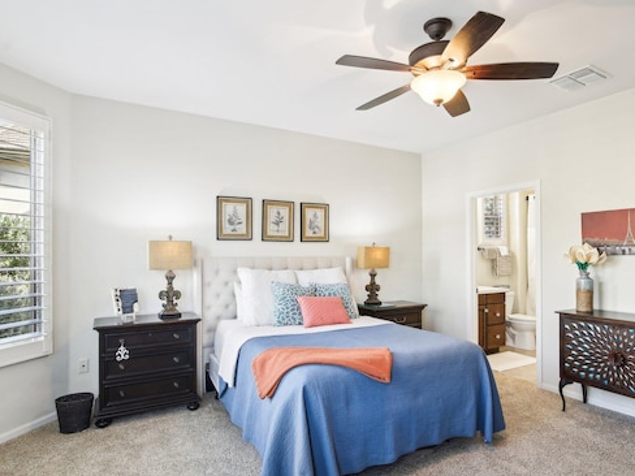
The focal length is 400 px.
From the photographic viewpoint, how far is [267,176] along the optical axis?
4484 millimetres

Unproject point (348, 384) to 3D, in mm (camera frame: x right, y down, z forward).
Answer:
(182, 855, 2327)

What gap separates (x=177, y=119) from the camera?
13.3 ft

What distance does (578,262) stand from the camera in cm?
347

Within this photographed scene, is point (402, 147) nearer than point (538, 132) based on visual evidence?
No

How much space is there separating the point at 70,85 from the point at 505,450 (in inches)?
172

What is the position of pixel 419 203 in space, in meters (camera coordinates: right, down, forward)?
(1.42, -0.47, 5.54)

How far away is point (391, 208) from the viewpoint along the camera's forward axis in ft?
17.4

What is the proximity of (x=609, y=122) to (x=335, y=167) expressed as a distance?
9.10ft

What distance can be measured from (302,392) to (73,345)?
8.03 feet

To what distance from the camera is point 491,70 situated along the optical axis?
2277 millimetres

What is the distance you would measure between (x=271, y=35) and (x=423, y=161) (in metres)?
3.43

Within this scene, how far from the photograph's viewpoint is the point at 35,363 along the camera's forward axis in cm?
328

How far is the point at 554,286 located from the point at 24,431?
4.73 meters

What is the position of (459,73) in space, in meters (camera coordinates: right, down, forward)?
(0.82, -0.94, 2.31)

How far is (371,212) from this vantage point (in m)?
5.17

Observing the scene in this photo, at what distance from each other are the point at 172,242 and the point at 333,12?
2337 millimetres

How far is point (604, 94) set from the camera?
3446mm

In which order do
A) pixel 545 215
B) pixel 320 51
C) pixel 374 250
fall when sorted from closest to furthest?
1. pixel 320 51
2. pixel 545 215
3. pixel 374 250

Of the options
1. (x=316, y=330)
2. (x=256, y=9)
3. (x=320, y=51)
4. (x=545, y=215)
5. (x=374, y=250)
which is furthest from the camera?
(x=374, y=250)

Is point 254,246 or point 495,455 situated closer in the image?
point 495,455

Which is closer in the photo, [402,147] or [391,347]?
[391,347]

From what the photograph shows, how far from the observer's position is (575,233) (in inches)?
146
